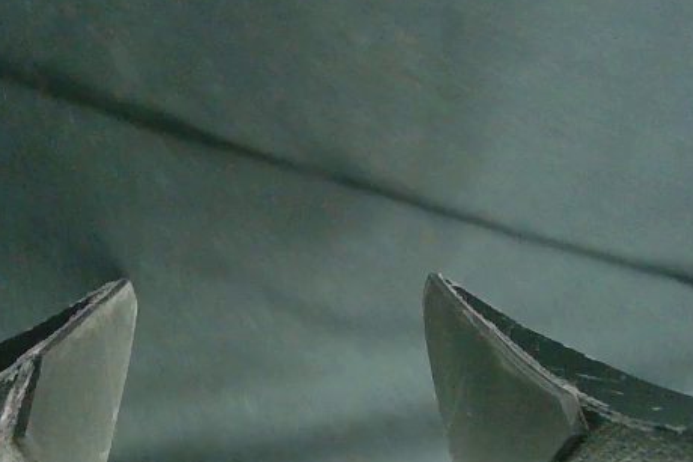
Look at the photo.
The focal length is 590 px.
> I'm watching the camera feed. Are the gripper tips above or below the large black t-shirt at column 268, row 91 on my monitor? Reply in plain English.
The gripper tips appear below the large black t-shirt at column 268, row 91 in the picture.
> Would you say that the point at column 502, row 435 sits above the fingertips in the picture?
No.
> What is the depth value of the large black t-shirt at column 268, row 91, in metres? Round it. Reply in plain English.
Its depth is about 0.14 m.
